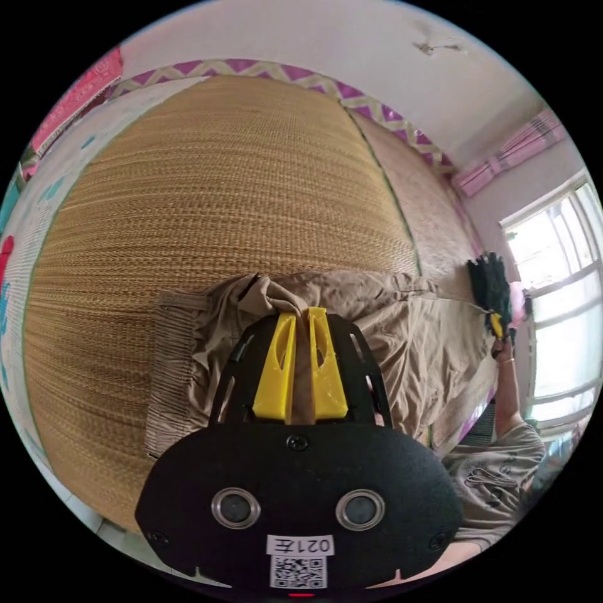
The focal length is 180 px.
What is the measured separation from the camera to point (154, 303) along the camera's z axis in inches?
10.02

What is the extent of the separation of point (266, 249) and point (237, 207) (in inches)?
5.14

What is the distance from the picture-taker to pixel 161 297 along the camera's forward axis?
0.858 feet

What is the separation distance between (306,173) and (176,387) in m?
0.652

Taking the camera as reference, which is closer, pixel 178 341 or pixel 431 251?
pixel 178 341

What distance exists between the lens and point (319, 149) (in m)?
0.541

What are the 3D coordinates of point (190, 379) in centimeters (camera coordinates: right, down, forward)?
(-19.0, 12.1, 25.1)

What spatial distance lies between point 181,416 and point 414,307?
60.9 cm

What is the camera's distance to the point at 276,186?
1.355 feet

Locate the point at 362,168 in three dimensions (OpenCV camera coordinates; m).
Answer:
(0.264, -0.616, 0.620)

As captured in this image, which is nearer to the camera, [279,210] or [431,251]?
[279,210]

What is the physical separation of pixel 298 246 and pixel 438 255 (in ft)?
2.451

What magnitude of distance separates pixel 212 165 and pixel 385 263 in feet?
1.906

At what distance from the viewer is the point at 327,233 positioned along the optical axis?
1.432ft

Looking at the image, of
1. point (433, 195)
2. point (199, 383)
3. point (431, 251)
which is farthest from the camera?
point (433, 195)

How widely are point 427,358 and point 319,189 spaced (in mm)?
627

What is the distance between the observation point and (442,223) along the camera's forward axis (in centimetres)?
87.6

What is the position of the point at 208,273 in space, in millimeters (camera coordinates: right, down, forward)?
(-180, -65, 306)

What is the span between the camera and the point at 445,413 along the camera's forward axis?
0.491 metres

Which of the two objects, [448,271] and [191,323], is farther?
[448,271]

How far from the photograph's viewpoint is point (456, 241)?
0.931 meters

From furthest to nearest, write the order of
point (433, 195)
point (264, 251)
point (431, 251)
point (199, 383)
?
1. point (433, 195)
2. point (431, 251)
3. point (264, 251)
4. point (199, 383)

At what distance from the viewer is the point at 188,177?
32.3 centimetres
